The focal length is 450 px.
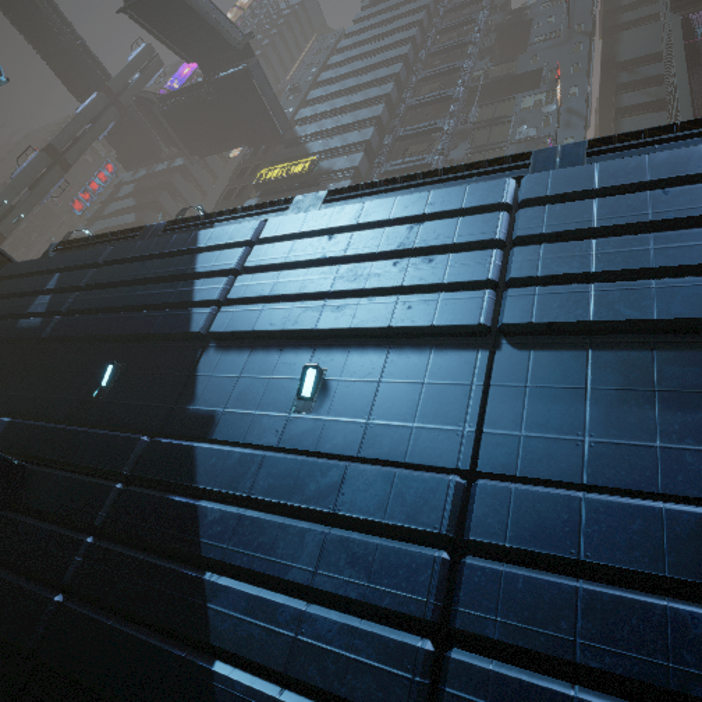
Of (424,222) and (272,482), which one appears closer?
(272,482)

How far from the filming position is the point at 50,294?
45.8 feet

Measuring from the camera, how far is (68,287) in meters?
13.8

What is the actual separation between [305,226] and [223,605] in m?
7.80

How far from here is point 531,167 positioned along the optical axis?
916cm

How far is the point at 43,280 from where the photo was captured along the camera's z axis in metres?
14.8

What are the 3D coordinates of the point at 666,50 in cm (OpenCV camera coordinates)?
(2100, -1982, 3048)

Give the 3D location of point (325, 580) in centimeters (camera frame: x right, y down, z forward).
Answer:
(-32, 287, 538)

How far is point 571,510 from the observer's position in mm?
4745

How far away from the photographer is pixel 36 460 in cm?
941

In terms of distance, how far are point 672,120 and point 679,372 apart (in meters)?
29.3

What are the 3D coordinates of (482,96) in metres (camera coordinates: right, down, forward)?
(10.84, -20.66, 37.77)

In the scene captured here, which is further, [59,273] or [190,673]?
[59,273]

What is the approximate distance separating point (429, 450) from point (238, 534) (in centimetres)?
299

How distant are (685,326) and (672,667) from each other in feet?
12.8

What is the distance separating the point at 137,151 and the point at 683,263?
2196 inches

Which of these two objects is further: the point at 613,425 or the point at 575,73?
the point at 575,73

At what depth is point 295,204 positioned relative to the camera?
1213 centimetres

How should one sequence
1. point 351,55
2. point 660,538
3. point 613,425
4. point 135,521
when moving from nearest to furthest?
point 660,538, point 613,425, point 135,521, point 351,55

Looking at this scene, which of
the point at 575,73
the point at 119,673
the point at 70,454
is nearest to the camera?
the point at 119,673

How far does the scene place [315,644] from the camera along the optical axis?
16.3 ft

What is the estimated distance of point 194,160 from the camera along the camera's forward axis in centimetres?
4590

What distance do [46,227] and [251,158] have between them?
133 feet
